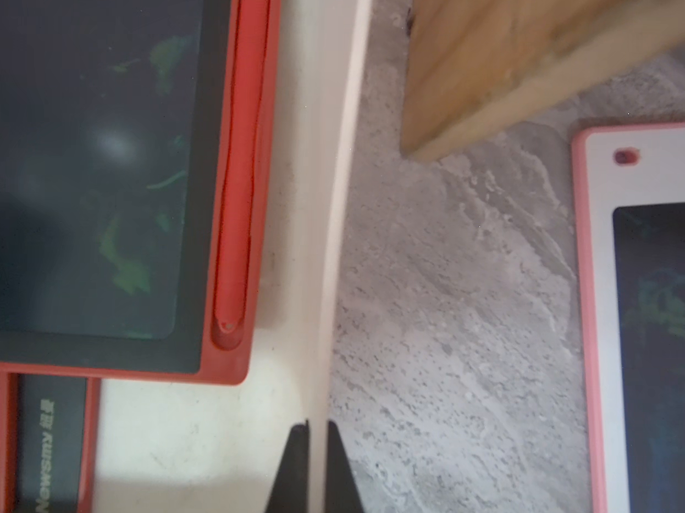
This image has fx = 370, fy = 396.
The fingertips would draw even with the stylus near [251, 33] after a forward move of 6.9 cm.
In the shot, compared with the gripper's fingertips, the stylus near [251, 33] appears higher.
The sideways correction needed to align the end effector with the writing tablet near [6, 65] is 9.4 cm to the left.
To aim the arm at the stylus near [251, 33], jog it 1.9 cm to the left and 8.9 cm up.
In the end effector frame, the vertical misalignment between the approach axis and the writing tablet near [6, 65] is 8.1 cm up.
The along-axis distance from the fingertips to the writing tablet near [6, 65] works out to 6.0 cm.
